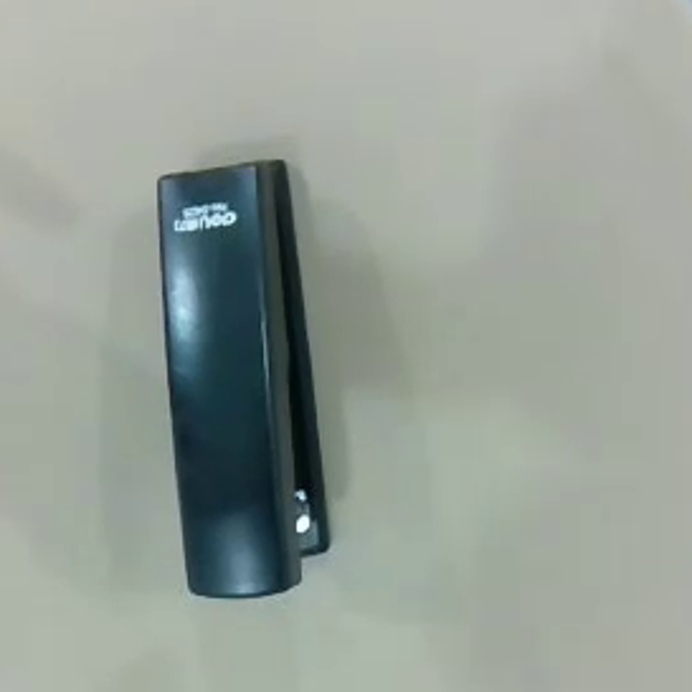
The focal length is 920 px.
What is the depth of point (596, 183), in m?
0.235
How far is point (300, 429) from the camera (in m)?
0.268
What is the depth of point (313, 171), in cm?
25.2
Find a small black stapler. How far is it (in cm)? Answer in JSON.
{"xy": [242, 373], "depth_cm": 22.7}
